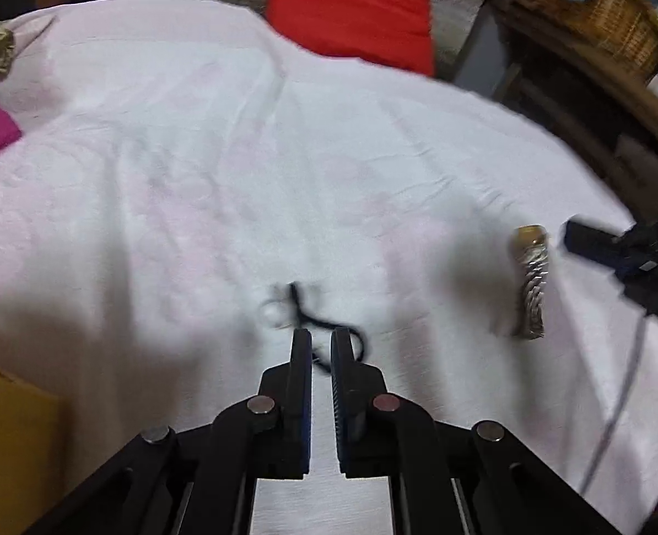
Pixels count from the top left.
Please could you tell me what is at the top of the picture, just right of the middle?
A bright red piece of fabric or cushion
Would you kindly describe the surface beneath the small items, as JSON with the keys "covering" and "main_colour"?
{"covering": "cloth", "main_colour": "white"}
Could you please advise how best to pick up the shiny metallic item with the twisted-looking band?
Grip it gently around the middle of its band and lift slowly, so that it isn't scratched or dropped.
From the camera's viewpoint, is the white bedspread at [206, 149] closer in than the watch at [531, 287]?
no
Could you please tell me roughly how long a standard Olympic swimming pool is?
50 metres
